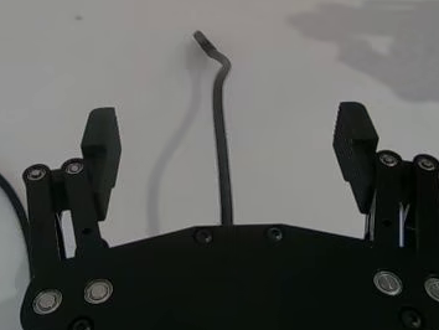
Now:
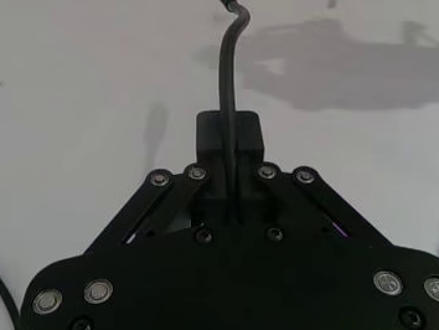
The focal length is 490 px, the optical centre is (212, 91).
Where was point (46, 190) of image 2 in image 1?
hidden
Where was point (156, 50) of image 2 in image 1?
[253, 8]
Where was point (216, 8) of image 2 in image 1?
out of view
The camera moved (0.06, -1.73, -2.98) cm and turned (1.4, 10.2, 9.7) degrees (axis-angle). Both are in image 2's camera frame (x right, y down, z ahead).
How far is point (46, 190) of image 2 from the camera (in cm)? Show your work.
Match in image 1: hidden, so can't triangulate
Depth by eye ≈ 30.4 cm
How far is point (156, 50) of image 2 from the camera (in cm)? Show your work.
Match in image 1: (253, 8)
Lens distortion: small
Without the rotation = (253, 8) rotated by (-1.4, -10.2, -9.7) degrees = (152, 22)
Parallax in y = 22 - 50 = -28 px
Pixels from centre = 22 - 91 = -69 px
Depth = (focal length * move down - pixels from centre * move ahead) / parallax = (490 * (-1.73) - (-69) * (-2.98)) / (-28) = (-847.7 - 205.62) / (-28) = -1053.32 / (-28) = 37.6 cm
